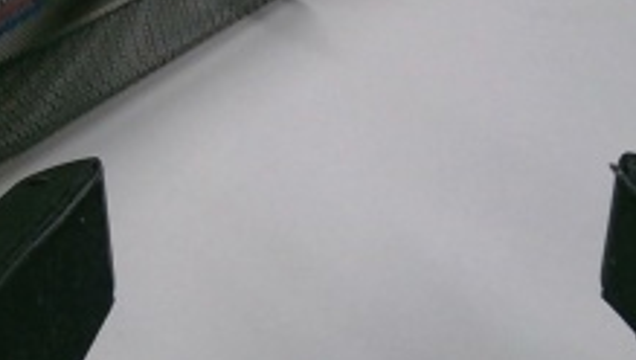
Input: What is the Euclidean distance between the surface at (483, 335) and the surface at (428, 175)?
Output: 0.079 m
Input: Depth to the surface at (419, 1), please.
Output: 0.375 m
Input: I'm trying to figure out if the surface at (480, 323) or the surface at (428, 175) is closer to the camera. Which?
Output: the surface at (480, 323)
